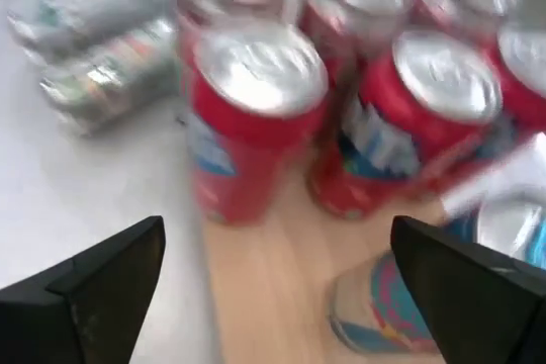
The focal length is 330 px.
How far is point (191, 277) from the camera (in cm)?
25.2
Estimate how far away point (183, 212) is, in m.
0.276
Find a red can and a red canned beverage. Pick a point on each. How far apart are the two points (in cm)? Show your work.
Red can: at (529, 55), depth ≈ 17.7 cm
Red canned beverage: at (260, 80), depth ≈ 13.2 cm
Offset across the image ≈ 15.2 cm
Depth offset = 17.7 - 13.2 = 4.5 cm
Straight-line distance = √(offset across the image² + depth offset²) = √(15.2² + 4.5²) = 15.9 cm
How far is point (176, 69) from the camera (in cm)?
30.8
